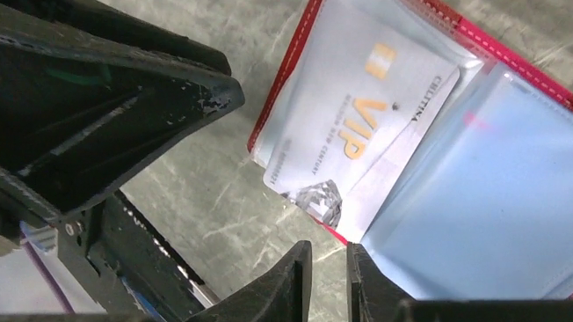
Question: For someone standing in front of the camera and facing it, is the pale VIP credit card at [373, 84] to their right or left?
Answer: Left

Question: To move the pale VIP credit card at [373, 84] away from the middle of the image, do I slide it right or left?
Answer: Right

